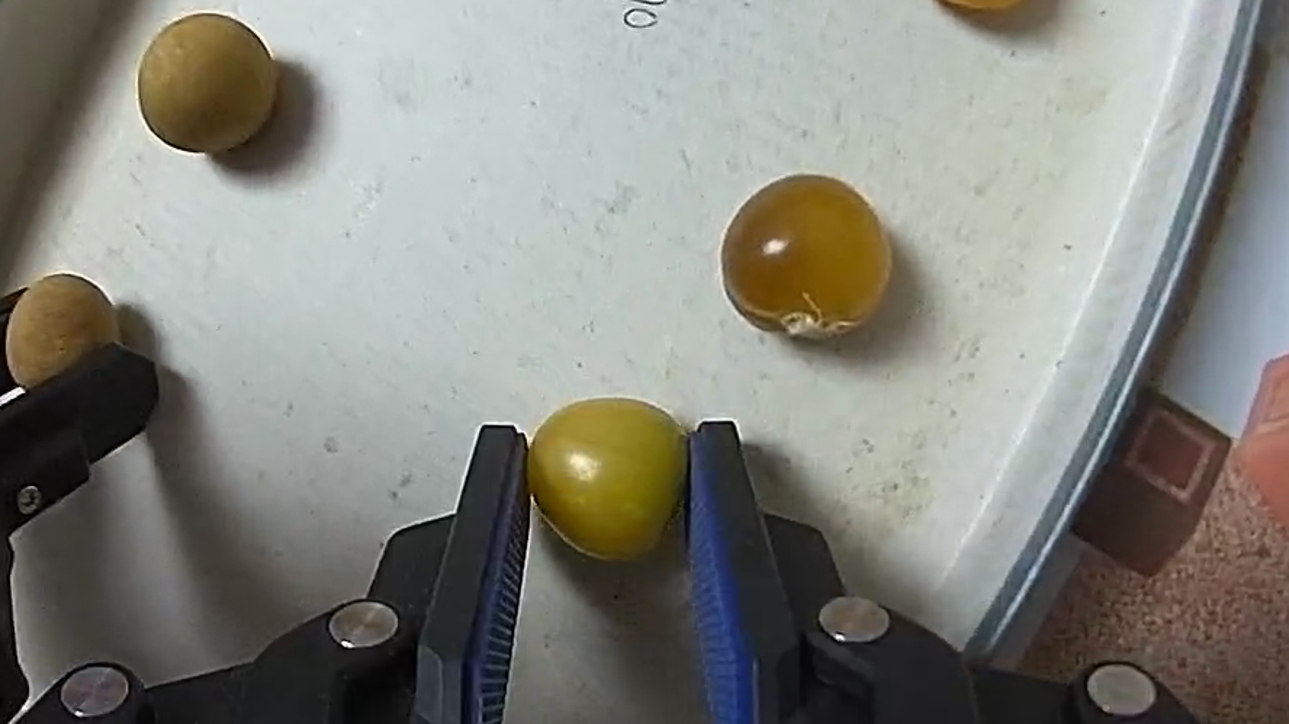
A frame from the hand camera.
If a zoomed-in crop is centered on the amber tomato at (803,256) and I want it on the yellow cherry tomato at (606,475) instead, which way do I slide the crop, right or left? left
Which side of the amber tomato at (803,256), left or right in the camera view, faces away from the yellow cherry tomato at (606,475)? right
